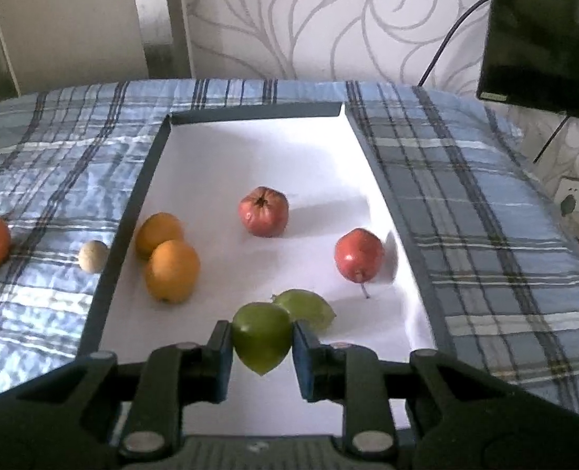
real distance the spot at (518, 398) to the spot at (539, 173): 78.7 cm
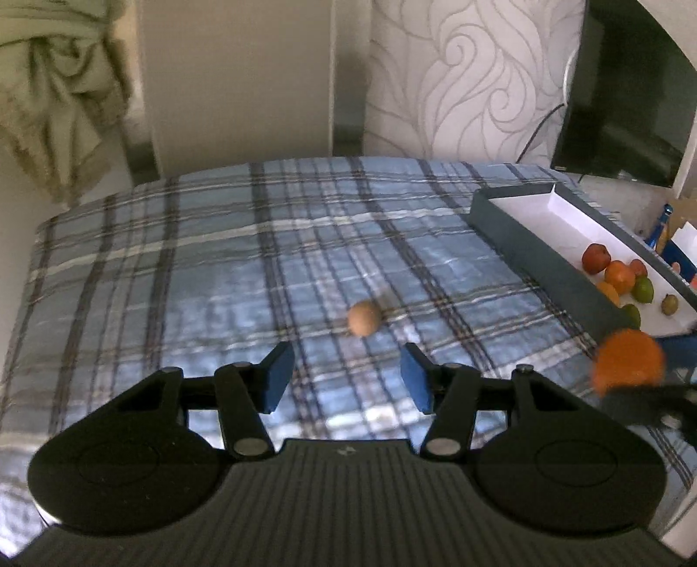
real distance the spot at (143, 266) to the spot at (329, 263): 18.8 cm
